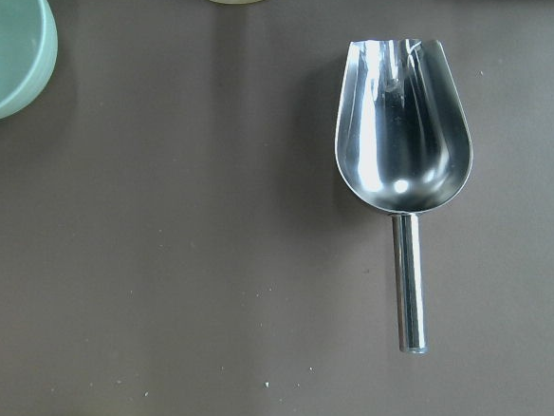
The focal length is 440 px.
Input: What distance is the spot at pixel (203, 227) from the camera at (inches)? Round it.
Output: Approx. 14 inches.
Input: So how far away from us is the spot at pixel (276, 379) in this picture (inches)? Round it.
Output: Approx. 14 inches.
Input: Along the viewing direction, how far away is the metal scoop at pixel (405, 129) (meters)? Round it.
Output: Approx. 0.33 meters.
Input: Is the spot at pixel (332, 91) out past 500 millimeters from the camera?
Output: No.
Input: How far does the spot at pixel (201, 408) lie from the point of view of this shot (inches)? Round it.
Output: Approx. 14 inches.
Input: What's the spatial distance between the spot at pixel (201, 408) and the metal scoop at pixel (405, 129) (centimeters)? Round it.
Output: Approx. 27 centimeters.
